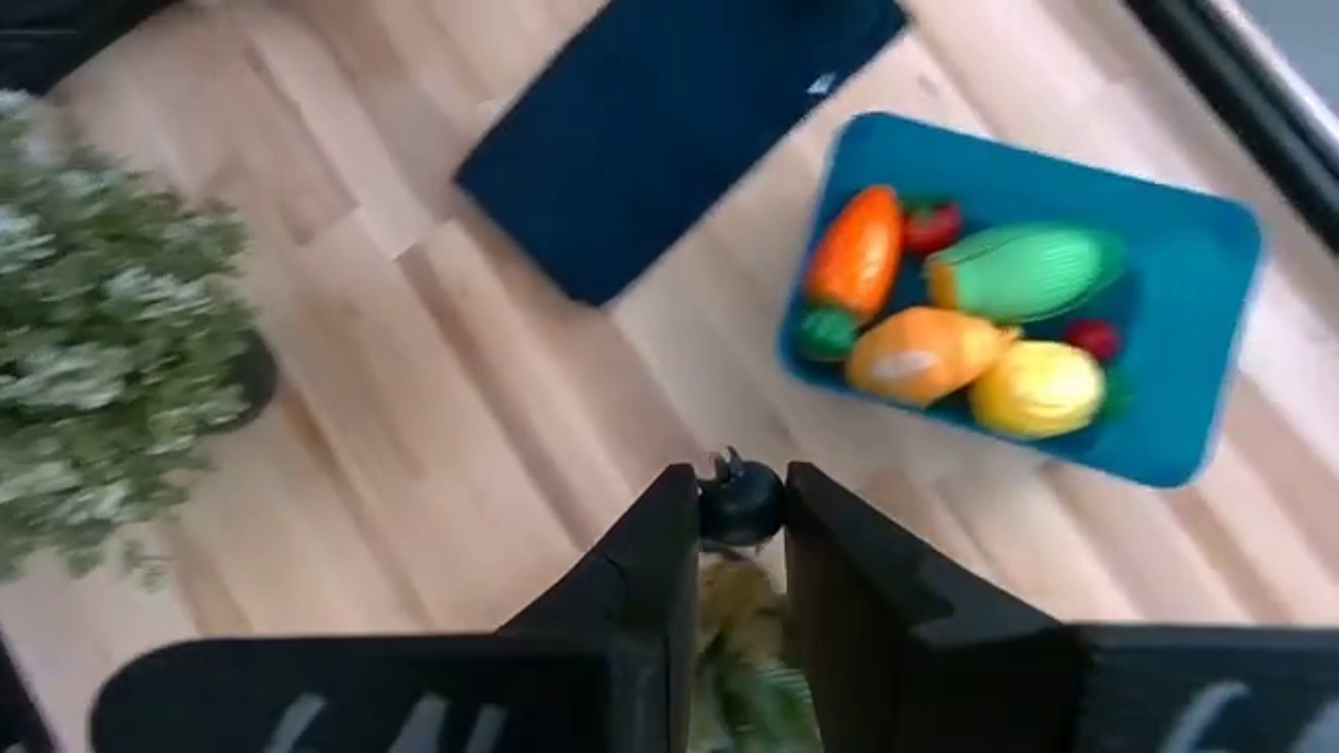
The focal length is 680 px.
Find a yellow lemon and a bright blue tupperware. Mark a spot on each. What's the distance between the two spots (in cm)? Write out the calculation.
Yellow lemon: at (1038, 392), depth ≈ 30.5 cm
Bright blue tupperware: at (1172, 272), depth ≈ 32.7 cm
Offset across the image ≈ 9.6 cm
Depth offset = 32.7 − 30.5 = 2.2 cm
Straight-line distance = √(offset across the image² + depth offset²) = √(9.6² + 2.2²) = 9.8 cm
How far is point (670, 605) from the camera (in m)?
0.064
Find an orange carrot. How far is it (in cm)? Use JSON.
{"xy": [858, 247], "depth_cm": 33.1}
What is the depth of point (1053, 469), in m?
0.349
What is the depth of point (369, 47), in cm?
40.2
